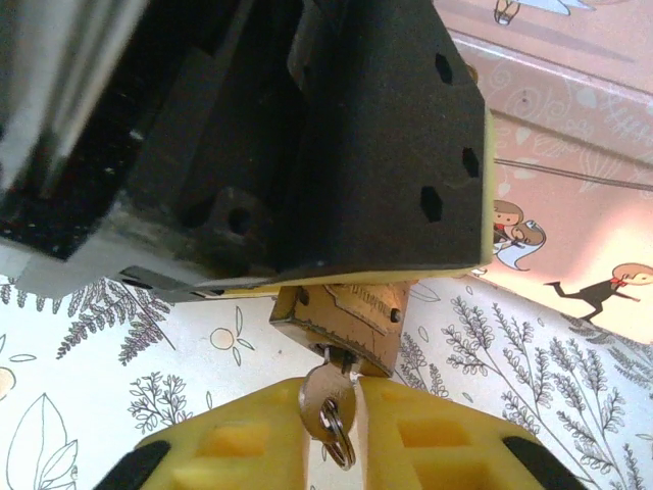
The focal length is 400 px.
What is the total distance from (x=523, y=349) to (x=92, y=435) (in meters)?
0.168

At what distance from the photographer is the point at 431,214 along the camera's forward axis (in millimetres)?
61

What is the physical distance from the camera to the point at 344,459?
8.1 centimetres

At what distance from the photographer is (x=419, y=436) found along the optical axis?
73 millimetres

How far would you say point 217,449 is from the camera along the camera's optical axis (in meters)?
0.071

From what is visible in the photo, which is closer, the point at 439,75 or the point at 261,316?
the point at 439,75

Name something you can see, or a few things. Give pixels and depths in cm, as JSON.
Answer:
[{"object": "small grey key", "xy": [329, 393], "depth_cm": 8.1}, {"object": "brass padlock", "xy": [352, 316], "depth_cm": 7.7}]

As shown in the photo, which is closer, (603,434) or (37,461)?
(37,461)

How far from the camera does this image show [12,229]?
4.5 cm

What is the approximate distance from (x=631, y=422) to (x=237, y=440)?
18.1 centimetres

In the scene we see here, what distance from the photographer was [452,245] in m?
0.061

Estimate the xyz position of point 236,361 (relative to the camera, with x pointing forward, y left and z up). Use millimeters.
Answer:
(140, 33, -41)

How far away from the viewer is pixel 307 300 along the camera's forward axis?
71mm

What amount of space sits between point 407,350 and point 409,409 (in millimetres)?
90

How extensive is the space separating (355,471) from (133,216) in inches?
4.92

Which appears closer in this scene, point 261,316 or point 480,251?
point 480,251

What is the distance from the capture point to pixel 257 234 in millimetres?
44

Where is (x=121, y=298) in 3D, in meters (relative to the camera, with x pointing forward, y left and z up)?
(0.141, 0.074, -0.019)
